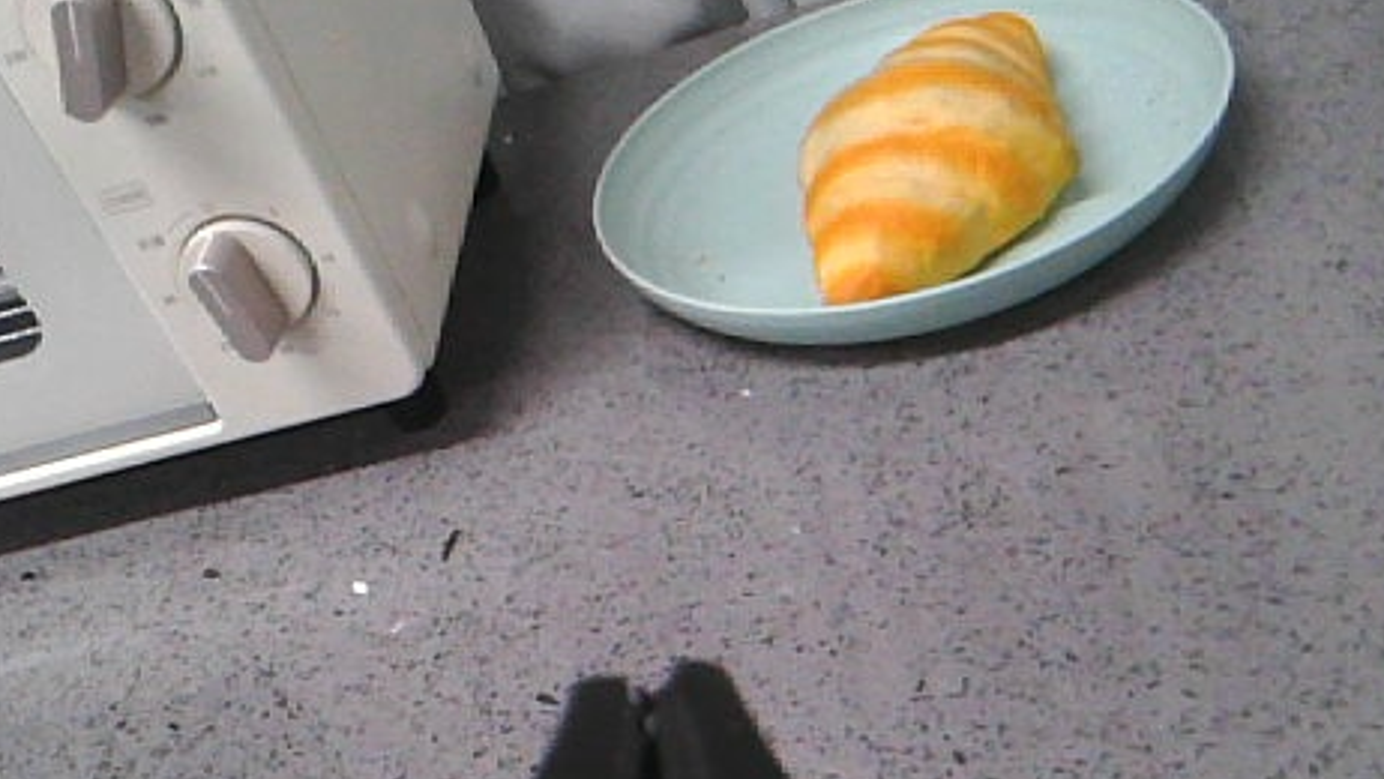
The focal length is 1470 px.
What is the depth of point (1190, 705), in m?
0.30
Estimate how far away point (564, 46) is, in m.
0.68
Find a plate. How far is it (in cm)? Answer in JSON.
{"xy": [696, 202], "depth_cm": 50.5}
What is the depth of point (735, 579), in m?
0.37
